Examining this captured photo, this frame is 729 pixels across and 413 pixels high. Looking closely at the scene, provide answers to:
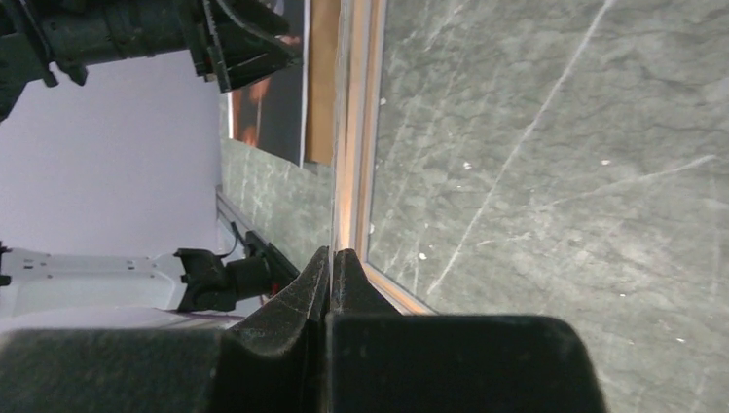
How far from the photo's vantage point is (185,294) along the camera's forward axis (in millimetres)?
565

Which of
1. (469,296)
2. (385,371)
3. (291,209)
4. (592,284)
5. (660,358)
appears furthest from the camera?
(291,209)

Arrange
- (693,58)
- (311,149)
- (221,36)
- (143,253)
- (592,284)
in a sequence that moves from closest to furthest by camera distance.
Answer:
(693,58) < (592,284) < (221,36) < (311,149) < (143,253)

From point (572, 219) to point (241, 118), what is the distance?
1.849ft

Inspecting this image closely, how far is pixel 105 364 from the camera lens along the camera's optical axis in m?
0.03

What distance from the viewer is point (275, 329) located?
76 mm

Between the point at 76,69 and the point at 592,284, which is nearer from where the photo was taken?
the point at 592,284

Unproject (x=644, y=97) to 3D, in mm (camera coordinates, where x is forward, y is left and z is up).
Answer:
(211, -139, 54)

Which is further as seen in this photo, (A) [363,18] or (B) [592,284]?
(A) [363,18]

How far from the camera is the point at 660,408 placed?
22.6 centimetres

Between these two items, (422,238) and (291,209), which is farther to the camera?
(291,209)

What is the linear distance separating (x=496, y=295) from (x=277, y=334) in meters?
0.26

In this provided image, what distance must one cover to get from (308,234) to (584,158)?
37.6cm

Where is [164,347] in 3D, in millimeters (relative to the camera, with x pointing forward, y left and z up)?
(32, 15, -11)

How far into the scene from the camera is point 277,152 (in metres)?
0.58

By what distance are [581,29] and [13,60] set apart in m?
0.40

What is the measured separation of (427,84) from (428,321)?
32.0 centimetres

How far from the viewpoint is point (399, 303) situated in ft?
1.32

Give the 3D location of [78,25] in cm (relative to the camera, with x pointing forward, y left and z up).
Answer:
(33.1, 23.2, 14.6)

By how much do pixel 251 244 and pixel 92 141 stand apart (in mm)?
327

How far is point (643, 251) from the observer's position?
221 millimetres

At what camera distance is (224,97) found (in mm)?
760

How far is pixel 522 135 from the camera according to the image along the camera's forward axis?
10.65 inches
